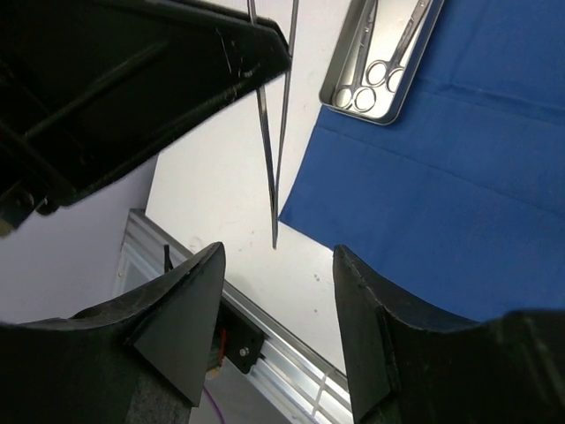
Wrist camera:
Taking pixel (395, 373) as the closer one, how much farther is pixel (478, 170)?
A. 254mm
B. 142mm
A.
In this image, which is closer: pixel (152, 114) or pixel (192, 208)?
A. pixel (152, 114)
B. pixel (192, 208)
A.
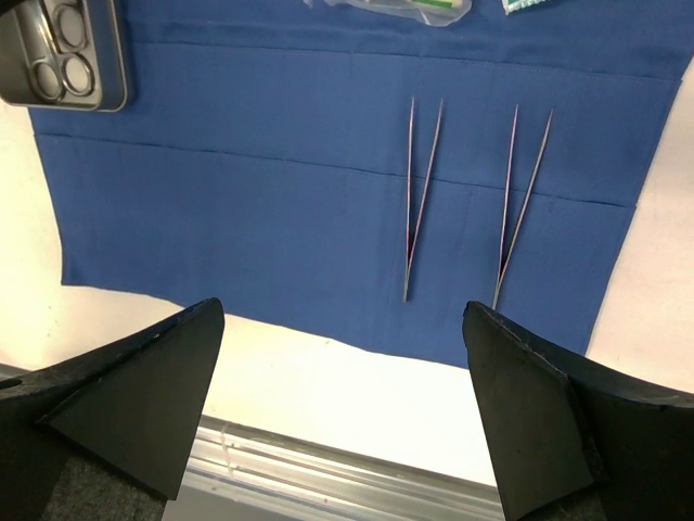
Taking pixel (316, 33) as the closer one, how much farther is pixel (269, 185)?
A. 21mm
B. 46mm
B.
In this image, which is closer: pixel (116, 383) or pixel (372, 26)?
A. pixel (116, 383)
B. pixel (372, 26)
A.
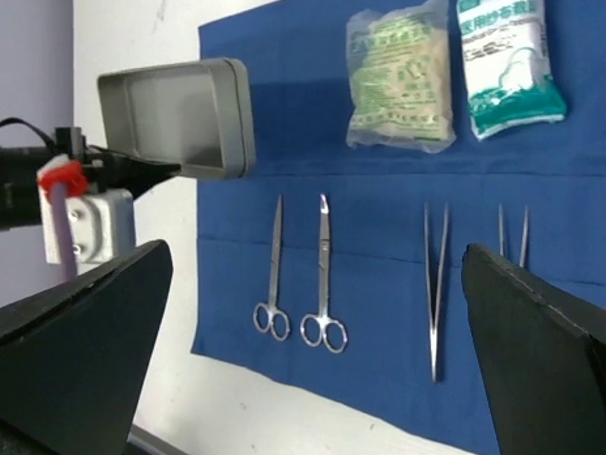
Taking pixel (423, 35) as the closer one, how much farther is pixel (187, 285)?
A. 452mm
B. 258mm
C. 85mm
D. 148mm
B.
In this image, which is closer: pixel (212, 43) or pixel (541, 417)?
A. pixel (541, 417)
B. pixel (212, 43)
A.
